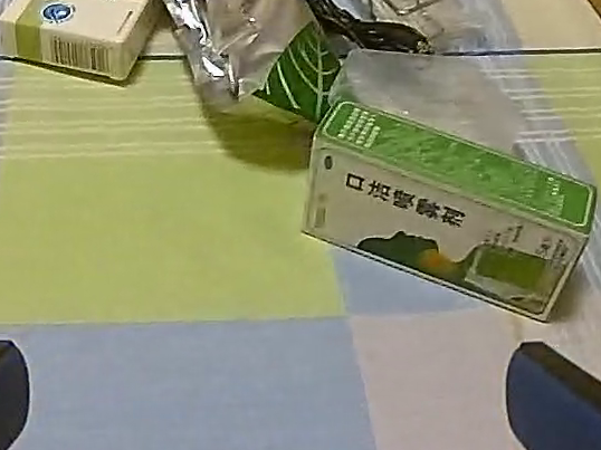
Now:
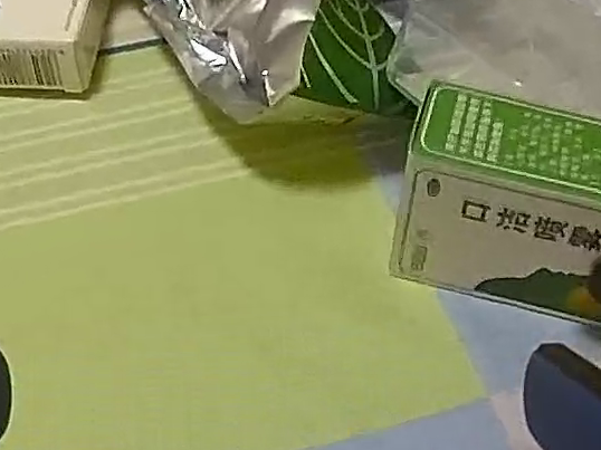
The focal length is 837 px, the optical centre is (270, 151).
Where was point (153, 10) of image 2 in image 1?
[181, 33]
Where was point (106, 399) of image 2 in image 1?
[93, 269]
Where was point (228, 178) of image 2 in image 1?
[208, 152]
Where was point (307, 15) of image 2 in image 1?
[278, 48]
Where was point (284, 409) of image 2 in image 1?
[207, 296]
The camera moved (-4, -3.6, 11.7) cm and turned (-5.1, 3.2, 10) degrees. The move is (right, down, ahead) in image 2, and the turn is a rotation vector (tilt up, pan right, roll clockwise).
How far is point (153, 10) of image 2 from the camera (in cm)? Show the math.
Same point in image 1: (181, 33)
Lens distortion: small
With the camera's turn undone = (181, 33) rotated by (5.1, -3.2, -10) degrees = (106, -23)
Shift in x = 106 - 153 = -47 px
Pixels from centre = 106 - 270 = -164 px
Depth = (focal length · move right - pixels from centre · move ahead) / shift = (837 · (-4) - (-164) · 11.7) / (-47) = (-3348 - (-1918.8)) / (-47) = -1429.2 / (-47) = 30.4 cm
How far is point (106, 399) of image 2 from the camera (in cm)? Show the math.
Same point in image 1: (93, 269)
Lens distortion: too large to triangulate
Depth by eye ≈ 22.2 cm
